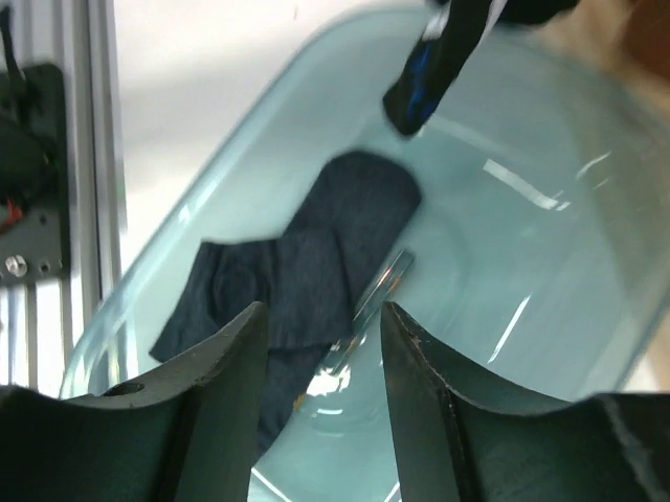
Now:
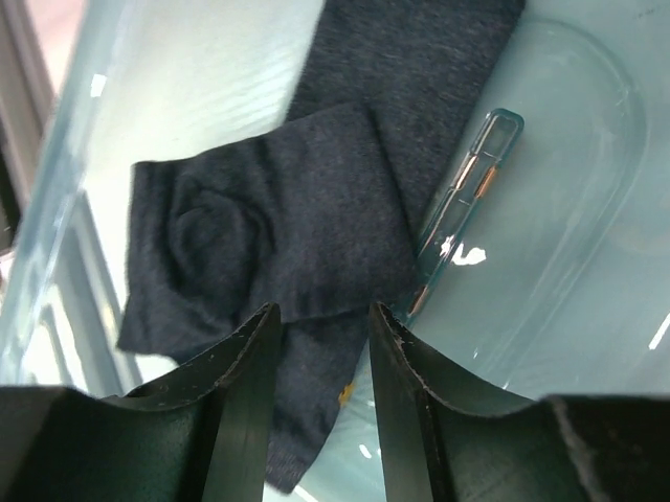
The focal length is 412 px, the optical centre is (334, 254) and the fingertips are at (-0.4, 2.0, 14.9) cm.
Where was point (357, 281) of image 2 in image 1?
[318, 328]
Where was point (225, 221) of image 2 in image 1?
[246, 282]
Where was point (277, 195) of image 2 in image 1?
[276, 273]
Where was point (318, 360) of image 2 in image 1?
[284, 377]
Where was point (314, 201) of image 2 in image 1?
[299, 280]
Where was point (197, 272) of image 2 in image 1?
[223, 309]
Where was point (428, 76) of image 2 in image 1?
[370, 224]
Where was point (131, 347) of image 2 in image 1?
[164, 353]
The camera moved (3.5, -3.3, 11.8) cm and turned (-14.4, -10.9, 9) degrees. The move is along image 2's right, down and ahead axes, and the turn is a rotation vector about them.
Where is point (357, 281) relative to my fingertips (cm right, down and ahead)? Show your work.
Match in image 1: (318, 328)
Lens distortion: small
Without the rotation = (318, 328) rotated by (14.4, 10.9, -9) degrees = (400, 219)
Disparity in y = 219 − 281 = -62 px
Pixels from centre = 219 − 254 = -35 px
Depth = (focal length × move down − pixels from centre × move ahead) ÷ disparity = (412 × (-3.3) − (-35) × 11.8) ÷ (-62) = (-1359.6 − (-413)) ÷ (-62) = -946.6 ÷ (-62) = 15.3 cm
Right of the camera = (x − centre x) × depth ÷ focal length = (357 − 334) × 15.3 ÷ 412 = 0.9 cm
Down from the camera = (y − centre y) × depth ÷ focal length = (281 − 254) × 15.3 ÷ 412 = 1.0 cm
Offset = (right, down, depth) − fingertips = (0.9, 1.0, 15.3) − (-0.4, 2.0, 14.9) = (1.3, -1.0, 0.4) cm
If I closed now, would that point be between the fingertips? maybe
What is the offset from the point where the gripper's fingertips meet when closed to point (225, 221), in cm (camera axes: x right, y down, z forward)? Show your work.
Match in image 1: (246, 282)
Lens distortion: small
Without the rotation = (246, 282) rotated by (14.4, 10.9, -9) degrees = (322, 185)
Disparity in x = 322 − 225 = 97 px
Pixels from centre = 322 − 334 = -12 px
Depth = (focal length × move right − pixels from centre × move ahead) ÷ disparity = (412 × 3.5 − (-12) × 11.8) ÷ 97 = (1442 − (-141.6)) ÷ 97 = 1583.6 ÷ 97 = 16.3 cm
Right of the camera = (x − centre x) × depth ÷ focal length = (225 − 334) × 16.3 ÷ 412 = -4.3 cm
Down from the camera = (y − centre y) × depth ÷ focal length = (221 − 254) × 16.3 ÷ 412 = -1.3 cm
Offset = (right, down, depth) − fingertips = (-4.3, -1.3, 16.3) − (-0.4, 2.0, 14.9) = (-3.9, -3.3, 1.4) cm
If I closed now, would that point be between the fingertips? no
